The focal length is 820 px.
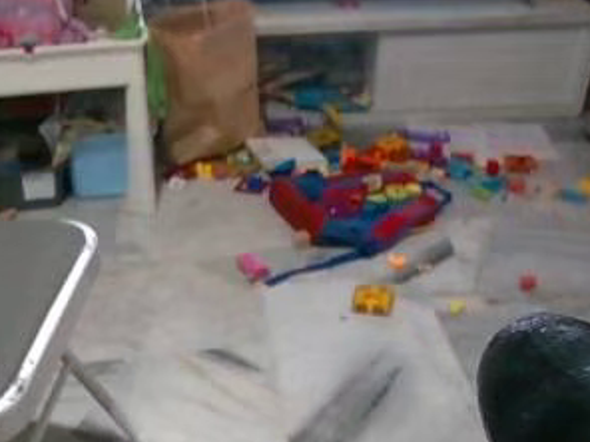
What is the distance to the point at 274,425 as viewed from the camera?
1205 millimetres

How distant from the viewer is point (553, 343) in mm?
96

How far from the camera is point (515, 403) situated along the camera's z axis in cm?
9.6

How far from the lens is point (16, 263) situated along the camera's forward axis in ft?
2.818

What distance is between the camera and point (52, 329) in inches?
30.07

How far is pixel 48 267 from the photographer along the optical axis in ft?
2.798

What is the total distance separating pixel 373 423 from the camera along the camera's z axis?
1.218m

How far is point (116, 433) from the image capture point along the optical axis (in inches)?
46.29

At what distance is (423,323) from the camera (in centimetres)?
144.4
